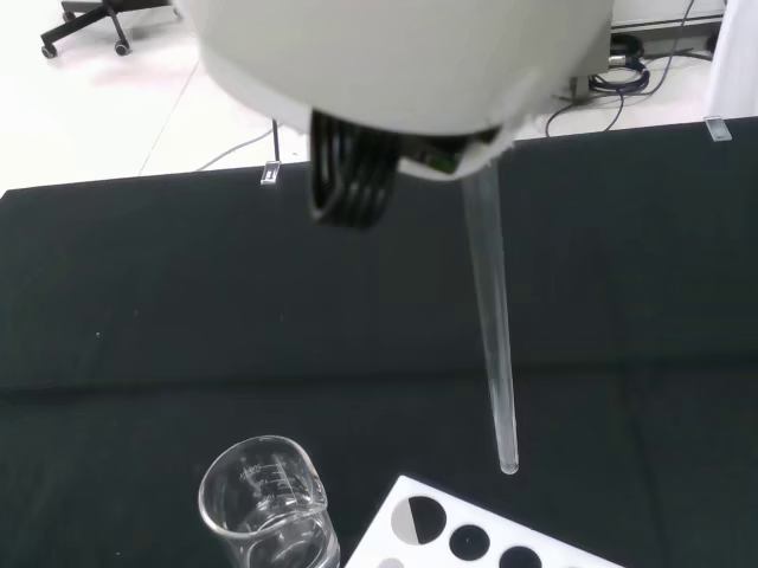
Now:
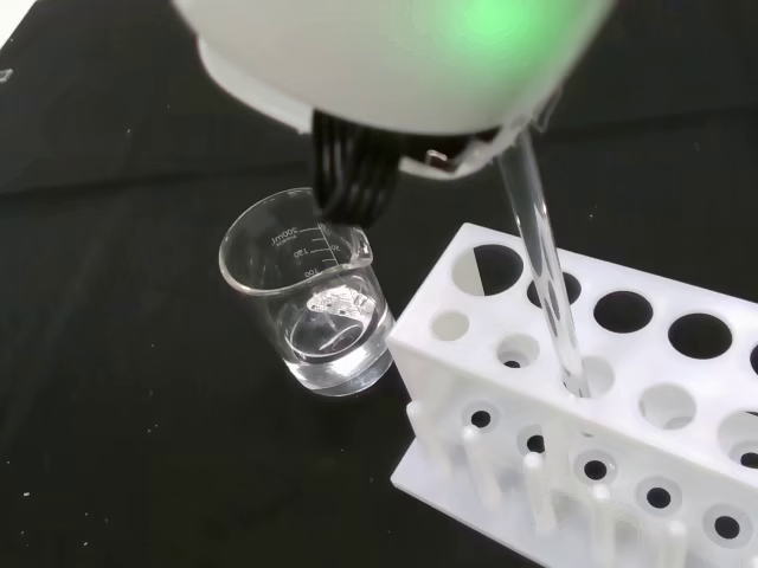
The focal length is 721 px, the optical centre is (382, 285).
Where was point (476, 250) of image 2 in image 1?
[411, 500]
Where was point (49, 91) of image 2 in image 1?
[19, 286]
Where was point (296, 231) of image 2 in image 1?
[260, 466]
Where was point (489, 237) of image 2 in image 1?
[420, 489]
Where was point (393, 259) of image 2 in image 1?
[336, 478]
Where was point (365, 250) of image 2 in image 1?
[320, 492]
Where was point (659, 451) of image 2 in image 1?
out of view
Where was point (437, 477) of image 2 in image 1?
out of view
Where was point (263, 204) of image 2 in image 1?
[236, 448]
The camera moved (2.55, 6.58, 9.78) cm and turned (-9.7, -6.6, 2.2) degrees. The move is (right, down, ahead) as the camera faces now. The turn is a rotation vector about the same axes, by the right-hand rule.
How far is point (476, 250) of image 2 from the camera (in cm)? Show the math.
In image 1: (411, 500)
Lens distortion: small
Without the rotation = (411, 500) rotated by (9.7, 6.6, -2.2) degrees = (498, 371)
Disparity in y = 371 − 250 = 121 px
Pixels from centre = 371 − 285 = 86 px
Depth = (focal length × move down − pixels from centre × move ahead) ÷ disparity = (721 × 6.58 − 86 × 9.78) ÷ 121 = (4744.18 − 841.08) ÷ 121 = 3903.1 ÷ 121 = 32.3 cm
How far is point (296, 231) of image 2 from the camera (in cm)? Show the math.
In image 1: (260, 466)
Lens distortion: small
Without the rotation = (260, 466) rotated by (9.7, 6.6, -2.2) degrees = (351, 342)
Disparity in y = 342 − 231 = 111 px
Pixels from centre = 342 − 285 = 57 px
Depth = (focal length × move down − pixels from centre × move ahead) ÷ disparity = (721 × 6.58 − 57 × 9.78) ÷ 111 = (4744.18 − 557.46) ÷ 111 = 4186.72 ÷ 111 = 37.7 cm
